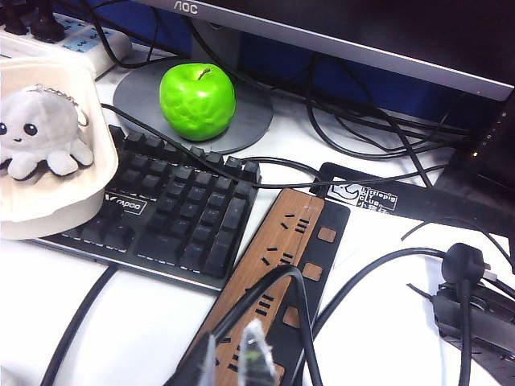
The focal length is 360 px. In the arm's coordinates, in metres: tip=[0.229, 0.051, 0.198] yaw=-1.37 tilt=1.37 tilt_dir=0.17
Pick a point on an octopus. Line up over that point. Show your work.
Octopus: at (40, 130)
Where the gripper would land: below the image
Gap right in the image: about -0.157 m
Gap up in the image: about 0.193 m
Image right, in the arm's axes = (cos(yaw), sin(yaw)) = (cos(-1.37), sin(-1.37)) = (0.199, -0.980)
Image up, in the arm's axes = (-sin(yaw), cos(yaw)) = (0.980, 0.199)
Move = gap right * image right + gap up * image up = -0.157 * (0.199, -0.980) + 0.193 * (0.980, 0.199) = (0.158, 0.192) m
New position = tip + move = (0.229, 0.051) + (0.158, 0.192) = (0.387, 0.243) m
Length of the move = sqrt(0.158^2 + 0.192^2) = 0.249 m
Already lined up (within 0.02 m)? 0.249 >= 0.02, so no
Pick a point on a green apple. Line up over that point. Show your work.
Green apple: at (197, 100)
Where the gripper would land: below the image
Gap right in the image: about -0.048 m
Gap up in the image: about 0.281 m
Image right, in the arm's axes = (cos(yaw), sin(yaw)) = (cos(-1.37), sin(-1.37)) = (0.199, -0.980)
Image up, in the arm's axes = (-sin(yaw), cos(yaw)) = (0.980, 0.199)
Move = gap right * image right + gap up * image up = -0.048 * (0.199, -0.980) + 0.281 * (0.980, 0.199) = (0.266, 0.103) m
New position = tip + move = (0.229, 0.051) + (0.266, 0.103) = (0.495, 0.154) m
Length of the move = sqrt(0.266^2 + 0.103^2) = 0.285 m
Already lined up (within 0.02 m)? 0.285 >= 0.02, so no
